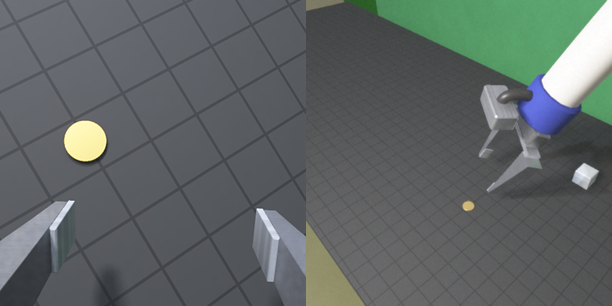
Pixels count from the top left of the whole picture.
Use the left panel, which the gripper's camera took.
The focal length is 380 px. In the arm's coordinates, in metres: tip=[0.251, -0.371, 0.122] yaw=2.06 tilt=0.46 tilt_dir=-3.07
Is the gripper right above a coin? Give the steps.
Coin: pixel (85, 141)
Where the gripper would land: (147, 220)
Error right in the picture ≈ -0.030 m
Error up in the picture ≈ 0.034 m
Picture right, in the arm's axes = (cos(yaw), sin(yaw)) = (cos(2.06), sin(2.06)) = (-0.470, 0.883)
Picture up, in the arm's axes = (-sin(yaw), cos(yaw)) = (-0.883, -0.470)
Move = error right · picture right + error up · picture up = -0.030 · (-0.470, 0.883) + 0.034 · (-0.883, -0.470) = (-0.016, -0.042) m
Goal = tip + move = (0.251, -0.371) + (-0.016, -0.042) = (0.235, -0.413) m
Distance to move = √((-0.016)² + (-0.042)²) = 0.045 m
Lined up (within 0.02 m)? 0.045 ≥ 0.02, so no
